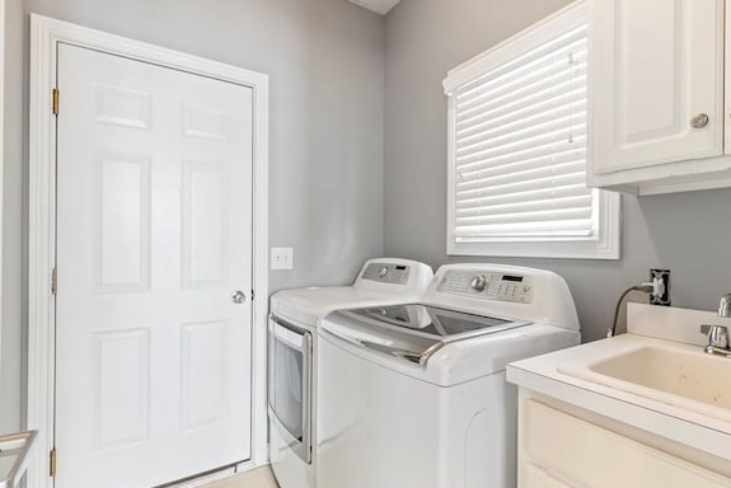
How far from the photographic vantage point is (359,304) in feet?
5.45

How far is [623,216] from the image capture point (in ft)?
4.26

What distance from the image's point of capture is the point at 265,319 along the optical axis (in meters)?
2.15

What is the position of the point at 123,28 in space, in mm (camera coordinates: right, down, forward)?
(-1142, -1023, 1828)

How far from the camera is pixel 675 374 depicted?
103 centimetres

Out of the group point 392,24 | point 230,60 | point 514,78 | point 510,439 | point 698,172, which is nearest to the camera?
point 698,172

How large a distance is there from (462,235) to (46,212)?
1902 mm

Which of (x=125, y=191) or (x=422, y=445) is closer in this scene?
(x=422, y=445)

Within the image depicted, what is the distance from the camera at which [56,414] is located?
5.54ft

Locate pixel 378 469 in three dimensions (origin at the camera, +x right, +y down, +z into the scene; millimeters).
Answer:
(41, 694, 1158)

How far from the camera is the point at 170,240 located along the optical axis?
1.92 meters

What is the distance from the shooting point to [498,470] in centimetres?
108

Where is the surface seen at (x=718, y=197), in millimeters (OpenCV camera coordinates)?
(1051, -138, 1069)

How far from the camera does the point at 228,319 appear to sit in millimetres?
2066

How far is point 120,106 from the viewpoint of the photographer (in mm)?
1808

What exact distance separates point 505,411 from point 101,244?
71.8 inches

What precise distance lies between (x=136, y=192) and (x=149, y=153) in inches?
8.0

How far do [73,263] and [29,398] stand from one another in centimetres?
57

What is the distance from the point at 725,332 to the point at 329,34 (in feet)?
8.05

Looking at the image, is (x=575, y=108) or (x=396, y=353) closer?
(x=396, y=353)

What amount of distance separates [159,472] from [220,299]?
2.85 ft

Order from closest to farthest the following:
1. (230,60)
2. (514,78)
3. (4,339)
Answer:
(4,339) → (514,78) → (230,60)
